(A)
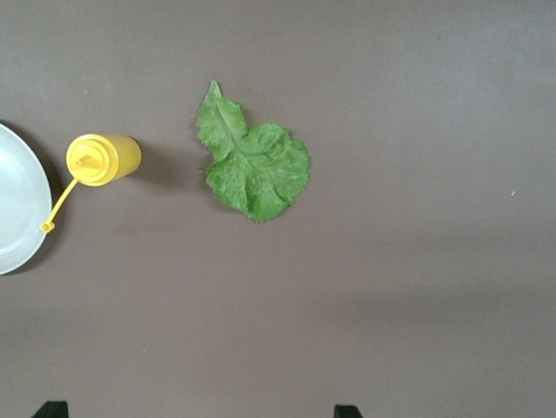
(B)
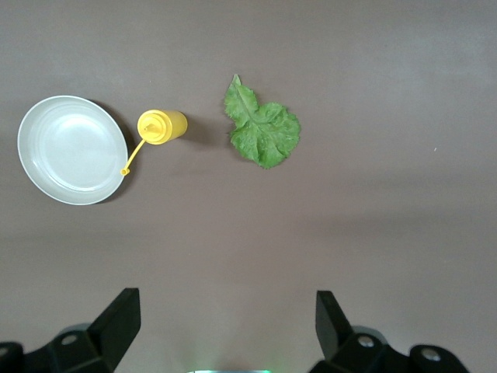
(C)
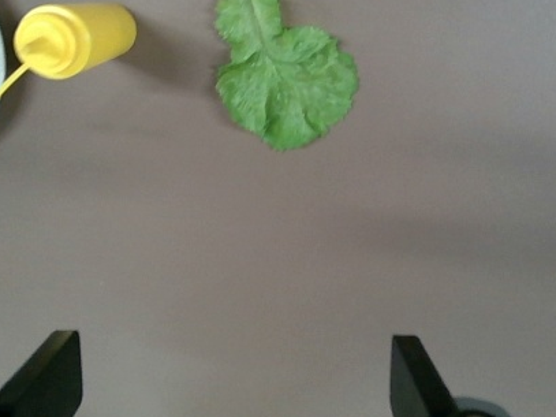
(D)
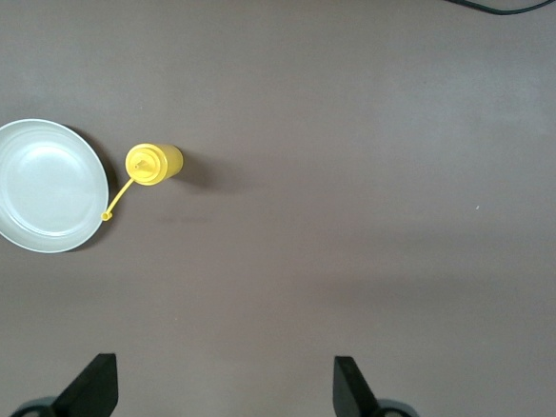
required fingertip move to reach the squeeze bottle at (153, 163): 98 mm left, then 105 mm up, then 261 mm forward.
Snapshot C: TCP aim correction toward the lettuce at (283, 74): 21 mm right, then 94 mm up.
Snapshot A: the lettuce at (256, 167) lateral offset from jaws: 39 mm right.
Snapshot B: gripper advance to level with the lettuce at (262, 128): 392 mm.
